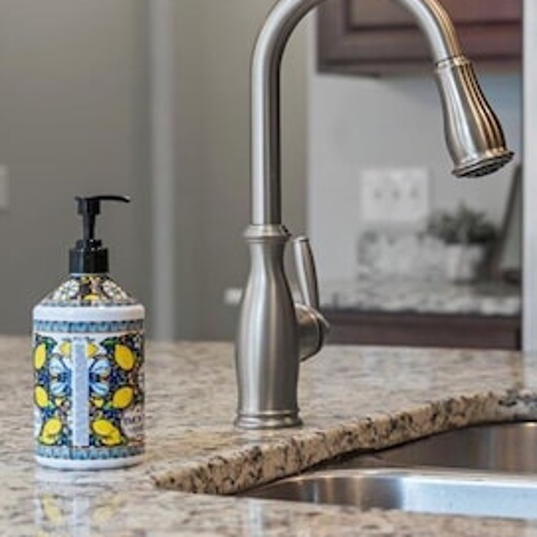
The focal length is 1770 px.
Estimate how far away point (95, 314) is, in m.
1.28
